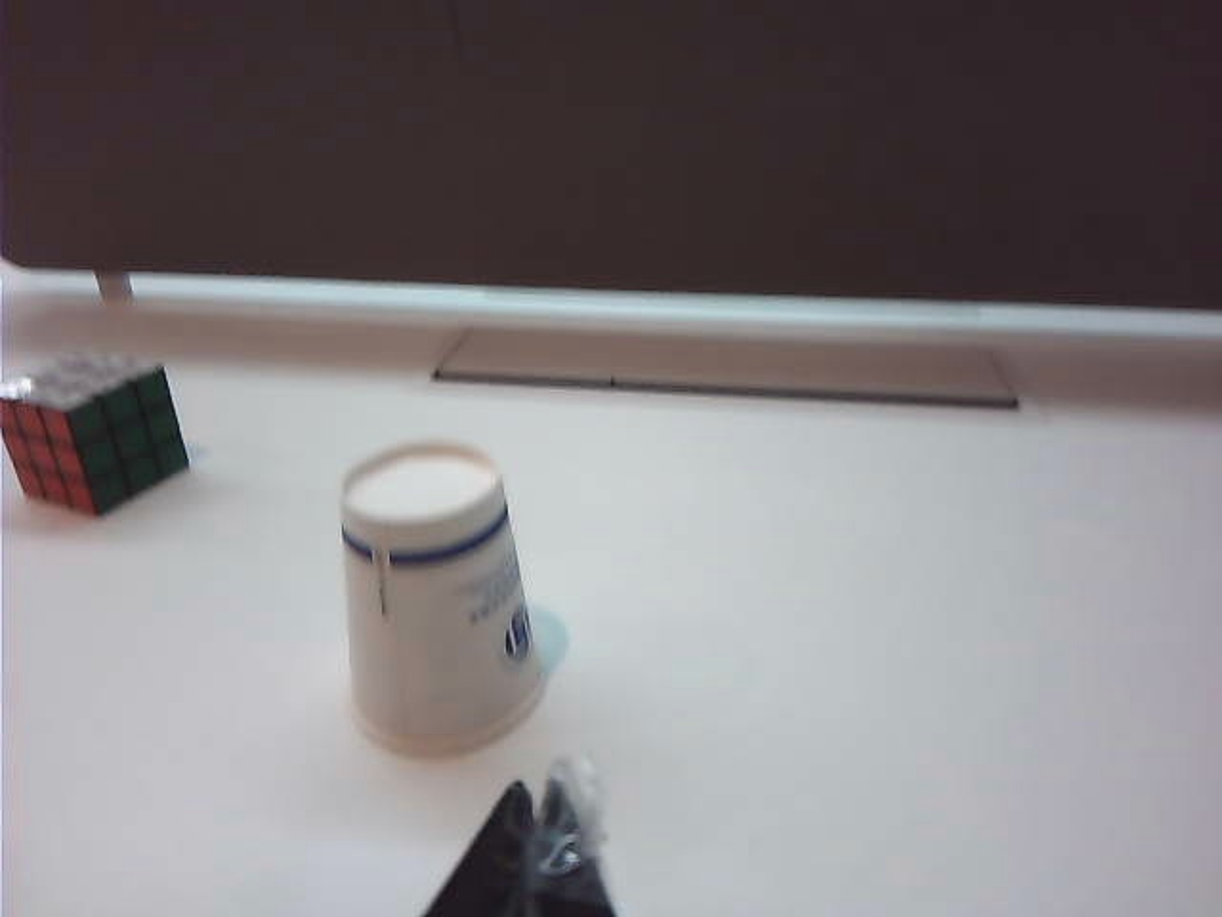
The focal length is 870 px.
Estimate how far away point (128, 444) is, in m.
0.441
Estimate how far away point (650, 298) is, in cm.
69.4
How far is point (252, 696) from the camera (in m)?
0.325
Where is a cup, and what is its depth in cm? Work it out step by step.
Location: (447, 673)
Endpoints: (397, 447), (460, 750)
Size in the image = √((460 - 397)² + (750 - 447)²) = 309 px
True size ≈ 10.8 cm
Distance from the camera = focal length × true size / size in the image = 870 × 10.8 / 309 = 30.4 cm
